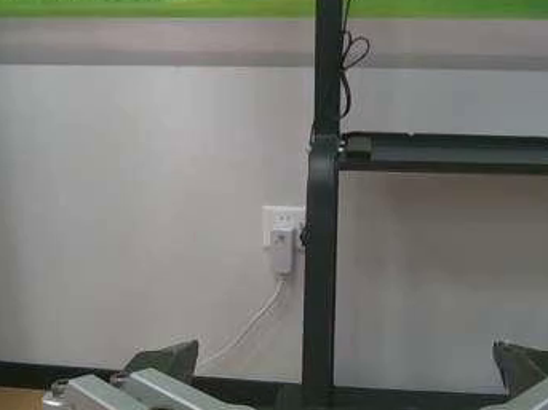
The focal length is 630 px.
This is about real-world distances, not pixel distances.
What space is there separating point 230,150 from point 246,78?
0.135 metres

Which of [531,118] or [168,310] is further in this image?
[168,310]

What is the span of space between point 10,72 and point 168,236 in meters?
0.425

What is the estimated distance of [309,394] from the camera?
89.9 centimetres

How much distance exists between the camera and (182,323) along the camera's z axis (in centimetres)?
127.6

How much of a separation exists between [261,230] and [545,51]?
0.597 meters

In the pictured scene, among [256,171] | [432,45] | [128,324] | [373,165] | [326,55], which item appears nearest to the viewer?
[373,165]

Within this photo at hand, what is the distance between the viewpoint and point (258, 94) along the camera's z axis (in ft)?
3.708

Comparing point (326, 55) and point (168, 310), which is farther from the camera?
point (168, 310)

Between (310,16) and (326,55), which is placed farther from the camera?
(310,16)

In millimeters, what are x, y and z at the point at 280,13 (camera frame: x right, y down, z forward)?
(12, -333, 1087)

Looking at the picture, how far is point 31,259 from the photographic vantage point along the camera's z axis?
1299 mm

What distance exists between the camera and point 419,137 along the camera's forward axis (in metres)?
1.008

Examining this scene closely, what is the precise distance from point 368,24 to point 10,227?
0.808m

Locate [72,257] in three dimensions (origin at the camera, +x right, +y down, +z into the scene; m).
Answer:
(-0.402, 0.106, 1.281)

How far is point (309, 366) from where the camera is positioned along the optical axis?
899 mm

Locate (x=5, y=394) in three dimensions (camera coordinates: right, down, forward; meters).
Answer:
(-0.564, 0.402, 1.347)

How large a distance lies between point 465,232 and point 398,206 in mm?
132

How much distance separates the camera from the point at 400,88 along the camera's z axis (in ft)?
3.555

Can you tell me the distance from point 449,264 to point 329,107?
0.397 m

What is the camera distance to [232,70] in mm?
1127

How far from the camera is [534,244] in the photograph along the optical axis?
1108 mm

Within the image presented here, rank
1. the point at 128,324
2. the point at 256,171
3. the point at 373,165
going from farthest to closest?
the point at 128,324 → the point at 256,171 → the point at 373,165
